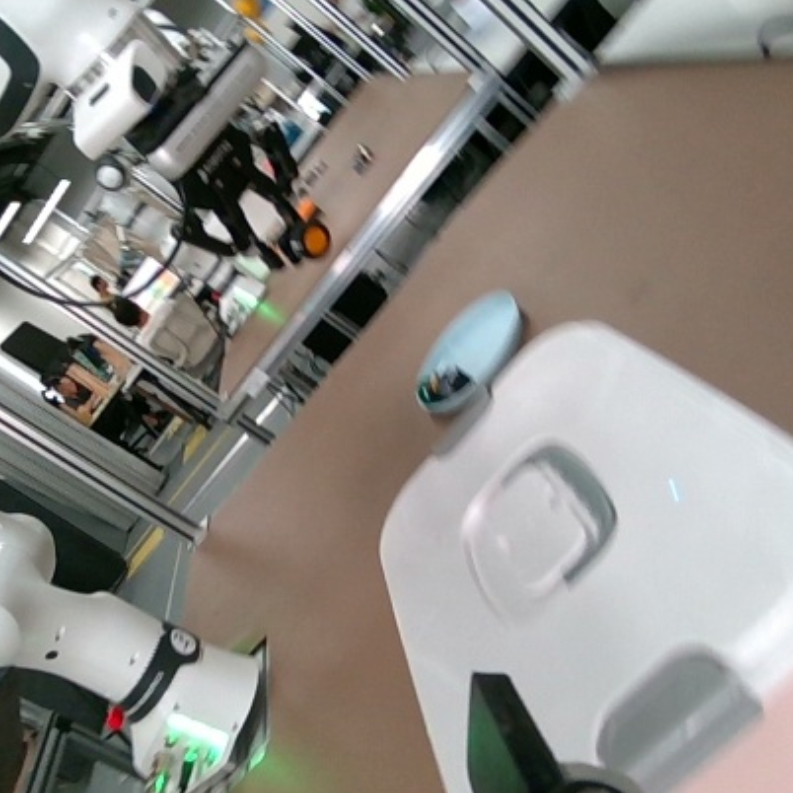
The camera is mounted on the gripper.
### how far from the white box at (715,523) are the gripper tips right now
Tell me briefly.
Measured at the fingertips, my distance to the white box at (715,523) is 261 mm.

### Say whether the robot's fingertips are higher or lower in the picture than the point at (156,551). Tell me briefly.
In the picture, the robot's fingertips appear lower than the point at (156,551).

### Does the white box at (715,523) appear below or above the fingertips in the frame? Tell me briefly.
The white box at (715,523) appears above the fingertips in the frame.

